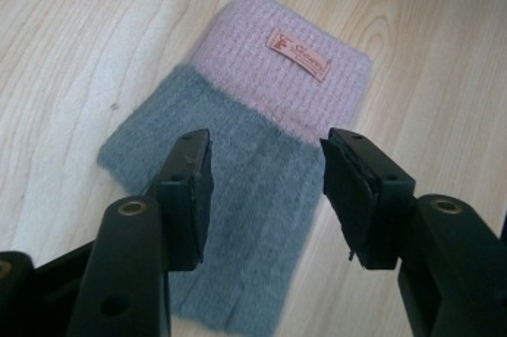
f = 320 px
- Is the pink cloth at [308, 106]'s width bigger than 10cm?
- no
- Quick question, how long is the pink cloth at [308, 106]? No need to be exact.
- ~8cm
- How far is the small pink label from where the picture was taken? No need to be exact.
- ~15cm
